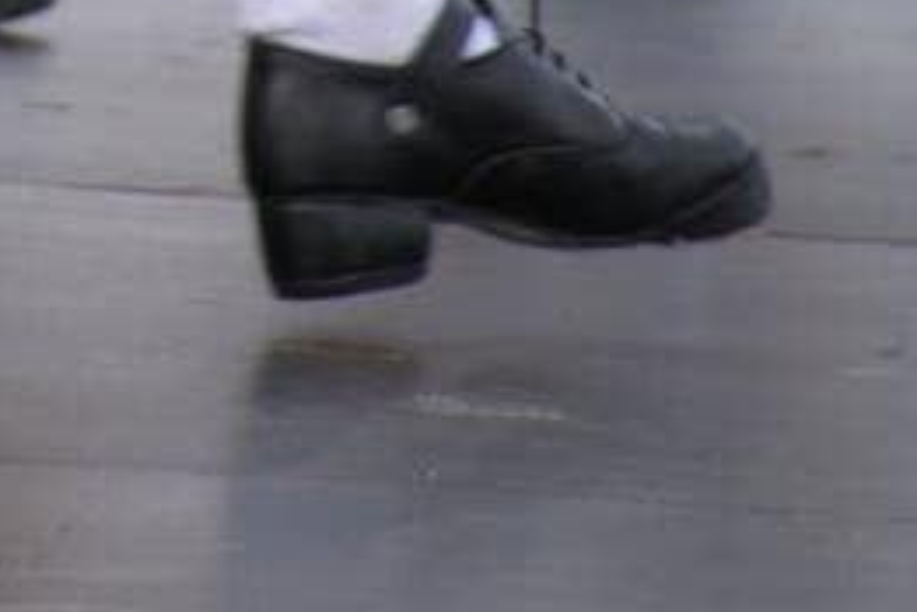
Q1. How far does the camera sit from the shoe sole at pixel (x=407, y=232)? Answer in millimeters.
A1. 2725 mm.

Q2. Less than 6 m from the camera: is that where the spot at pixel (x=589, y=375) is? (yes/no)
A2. Yes.

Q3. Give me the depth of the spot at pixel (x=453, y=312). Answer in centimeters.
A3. 276.0 cm.

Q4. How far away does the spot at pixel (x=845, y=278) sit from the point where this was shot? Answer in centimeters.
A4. 280.8 cm.

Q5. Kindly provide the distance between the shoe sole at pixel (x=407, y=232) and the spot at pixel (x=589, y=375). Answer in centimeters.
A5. 9.8 cm.

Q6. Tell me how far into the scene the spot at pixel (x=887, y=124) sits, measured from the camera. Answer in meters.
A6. 3.065 m.

